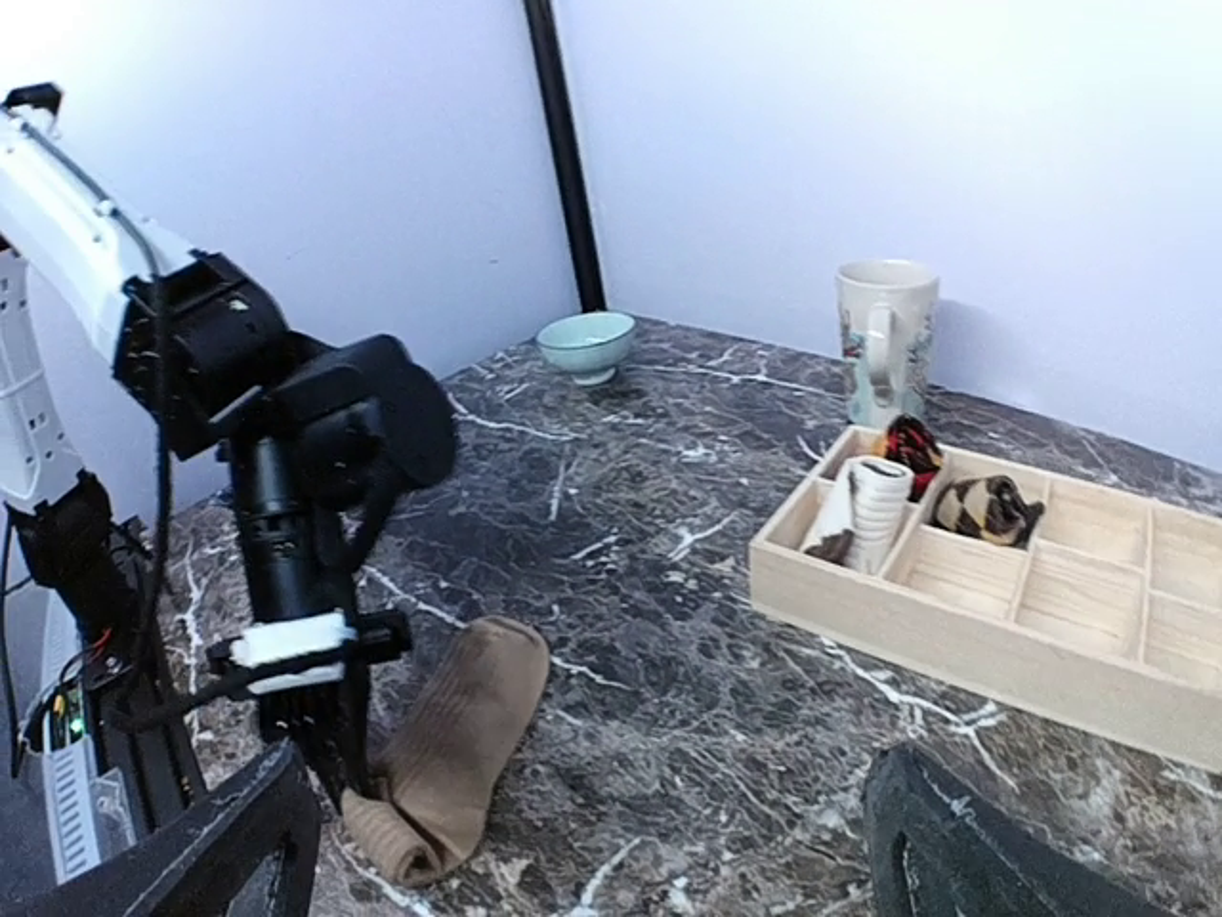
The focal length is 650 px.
<question>If you counted objects on each side of the photo's vertical midline, which side's count, left or right, would leave out the wooden tray at column 1089, row 629?</question>
<answer>left</answer>
<question>To tow the wooden tray at column 1089, row 629 further from the centre of the photo, which side of it should the rope be tied to, right or left?</question>
<answer>right</answer>
